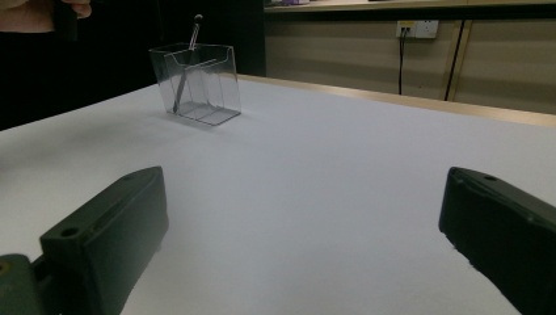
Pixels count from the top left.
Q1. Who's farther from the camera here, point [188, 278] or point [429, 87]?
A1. point [429, 87]

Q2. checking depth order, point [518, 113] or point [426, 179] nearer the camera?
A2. point [426, 179]

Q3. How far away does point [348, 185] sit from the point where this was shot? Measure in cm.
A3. 27

